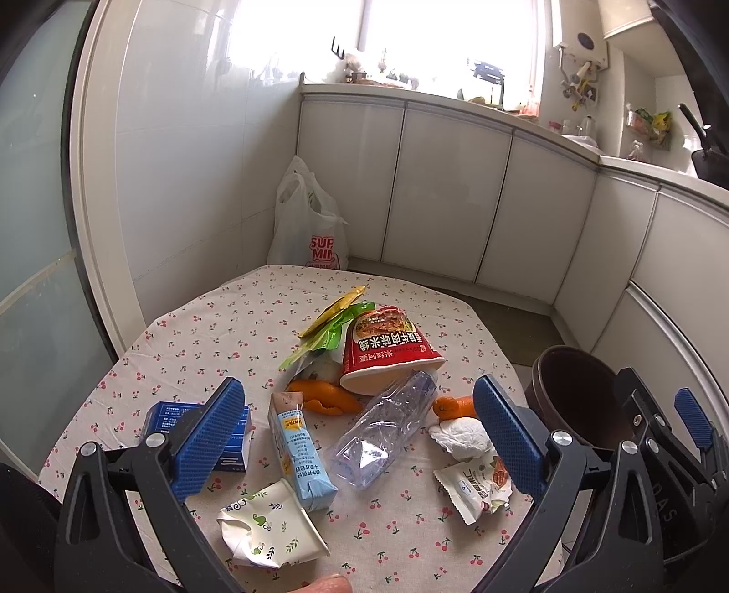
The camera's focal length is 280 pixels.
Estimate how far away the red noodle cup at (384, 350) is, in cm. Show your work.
Physical size ≈ 9.3 cm
Edges: (370, 311), (396, 380)
Size in pixels = √((396 − 370)² + (380 − 311)²) = 74 px
Distance from the camera = focal length × physical size ÷ size in pixels = 280 × 9.3 ÷ 74 = 35.2 cm
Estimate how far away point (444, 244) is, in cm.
104.0
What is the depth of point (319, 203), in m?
0.939
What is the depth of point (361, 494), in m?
0.233
